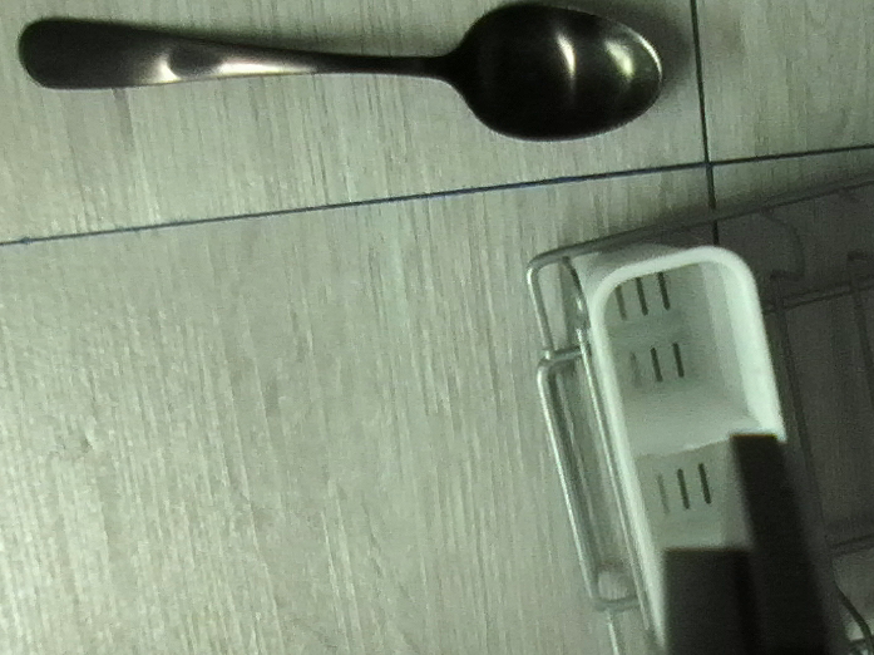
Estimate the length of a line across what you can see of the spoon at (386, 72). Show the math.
Real span: about 19.4 cm
Endpoints: (28, 72), (661, 72)
Span in the image = 661 - 28 = 633 px
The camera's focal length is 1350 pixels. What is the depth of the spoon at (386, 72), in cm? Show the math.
Distance from the camera = focal length * real span / span in the image = 1350 * 19.4 / 633 = 41.4 cm
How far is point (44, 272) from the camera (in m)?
0.428
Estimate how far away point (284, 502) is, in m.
0.454
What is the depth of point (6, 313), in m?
0.429
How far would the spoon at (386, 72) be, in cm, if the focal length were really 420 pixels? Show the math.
Distance from the camera = focal length * real span / span in the image = 420 * 19.4 / 633 = 12.9 cm
